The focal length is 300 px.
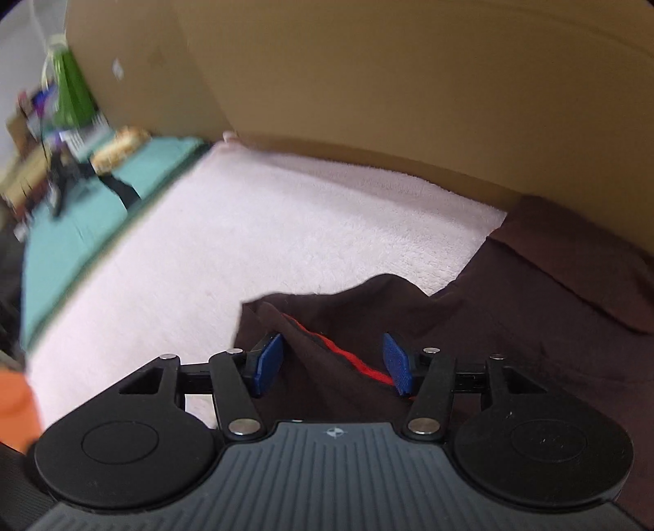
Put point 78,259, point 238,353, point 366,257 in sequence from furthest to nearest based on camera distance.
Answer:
point 78,259
point 366,257
point 238,353

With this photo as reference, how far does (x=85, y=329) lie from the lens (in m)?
0.229

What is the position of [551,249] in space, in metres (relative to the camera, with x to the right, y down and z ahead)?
(0.142, -0.019, 0.162)

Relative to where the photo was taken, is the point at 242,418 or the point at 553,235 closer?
the point at 242,418

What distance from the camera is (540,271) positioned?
16.1 centimetres

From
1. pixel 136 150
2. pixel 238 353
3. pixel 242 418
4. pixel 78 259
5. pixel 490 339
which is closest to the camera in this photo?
pixel 242 418

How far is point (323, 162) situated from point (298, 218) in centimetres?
8.5

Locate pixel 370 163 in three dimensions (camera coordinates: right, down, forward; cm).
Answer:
(3.3, -10.7, 27.0)

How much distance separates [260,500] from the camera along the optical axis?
0.037 metres

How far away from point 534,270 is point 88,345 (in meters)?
0.373

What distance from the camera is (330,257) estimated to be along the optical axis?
213mm

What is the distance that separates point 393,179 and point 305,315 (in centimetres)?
15.3

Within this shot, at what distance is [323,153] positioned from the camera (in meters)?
0.293

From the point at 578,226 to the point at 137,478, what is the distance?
251 mm

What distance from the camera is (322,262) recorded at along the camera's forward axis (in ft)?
0.696

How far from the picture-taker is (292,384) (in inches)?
5.92

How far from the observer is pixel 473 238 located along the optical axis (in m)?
0.197

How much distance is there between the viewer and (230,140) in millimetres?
380

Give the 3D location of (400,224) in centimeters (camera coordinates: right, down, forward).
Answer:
(4.9, -4.0, 21.9)

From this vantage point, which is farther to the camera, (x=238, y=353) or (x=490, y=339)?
(x=490, y=339)

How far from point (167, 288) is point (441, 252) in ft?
0.717

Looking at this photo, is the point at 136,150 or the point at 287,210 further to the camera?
the point at 136,150

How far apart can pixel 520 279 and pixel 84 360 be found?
1.174ft
